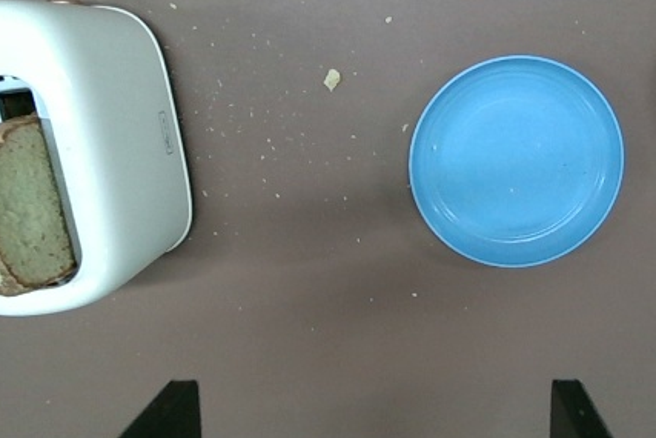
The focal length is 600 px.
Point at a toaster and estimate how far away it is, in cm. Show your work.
Location: (80, 65)
Opposite edges: (22, 0), (85, 304)
Span in the image = √((85 - 22)² + (304 - 0)²) = 310 px
Real span ≈ 21.5 cm
Depth = focal length × real span / span in the image = 600 × 21.5 / 310 = 41.6 cm
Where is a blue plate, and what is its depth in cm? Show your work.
Location: (518, 154)
Opposite edges: (440, 237), (593, 84)
Span in the image = √((593 - 440)² + (237 - 84)²) = 216 px
Real span ≈ 19.9 cm
Depth = focal length × real span / span in the image = 600 × 19.9 / 216 = 55.3 cm
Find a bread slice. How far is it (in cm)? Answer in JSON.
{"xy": [5, 200], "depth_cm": 36.0}
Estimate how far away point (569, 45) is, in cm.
55.0
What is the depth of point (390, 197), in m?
0.576
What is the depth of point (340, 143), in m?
0.565
